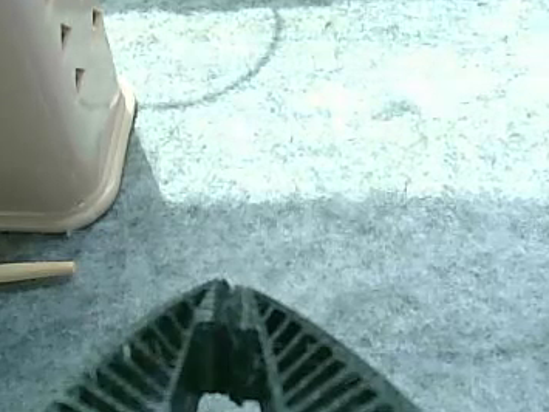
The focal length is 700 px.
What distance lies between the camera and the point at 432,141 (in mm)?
246

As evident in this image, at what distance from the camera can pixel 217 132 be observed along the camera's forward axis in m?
0.25

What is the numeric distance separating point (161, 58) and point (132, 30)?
0.02m

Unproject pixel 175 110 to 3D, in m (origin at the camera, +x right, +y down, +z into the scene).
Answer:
(-0.037, -0.035, 0.258)

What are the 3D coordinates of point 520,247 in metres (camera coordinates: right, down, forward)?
(0.077, 0.013, 0.220)

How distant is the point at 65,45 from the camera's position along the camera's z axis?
0.621 feet

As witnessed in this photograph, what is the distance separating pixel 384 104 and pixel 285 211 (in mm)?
61

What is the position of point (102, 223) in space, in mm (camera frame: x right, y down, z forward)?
(-56, 6, 228)

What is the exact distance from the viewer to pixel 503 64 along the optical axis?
0.885 ft

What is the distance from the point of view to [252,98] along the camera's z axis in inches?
10.27

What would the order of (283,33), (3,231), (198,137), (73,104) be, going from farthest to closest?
1. (283,33)
2. (198,137)
3. (3,231)
4. (73,104)

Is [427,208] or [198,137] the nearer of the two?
[427,208]

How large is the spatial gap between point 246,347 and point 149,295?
108mm

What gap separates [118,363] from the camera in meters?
0.10

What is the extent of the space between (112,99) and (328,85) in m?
0.08

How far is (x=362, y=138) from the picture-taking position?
24.8 centimetres

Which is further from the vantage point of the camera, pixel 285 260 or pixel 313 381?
pixel 285 260

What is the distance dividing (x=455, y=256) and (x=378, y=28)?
0.11 meters

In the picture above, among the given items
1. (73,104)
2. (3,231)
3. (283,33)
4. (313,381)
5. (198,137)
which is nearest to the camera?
(313,381)

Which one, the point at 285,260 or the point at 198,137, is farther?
the point at 198,137

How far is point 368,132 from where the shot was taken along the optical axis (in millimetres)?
249

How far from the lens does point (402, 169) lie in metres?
0.24

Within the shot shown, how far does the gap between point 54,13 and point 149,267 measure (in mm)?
81
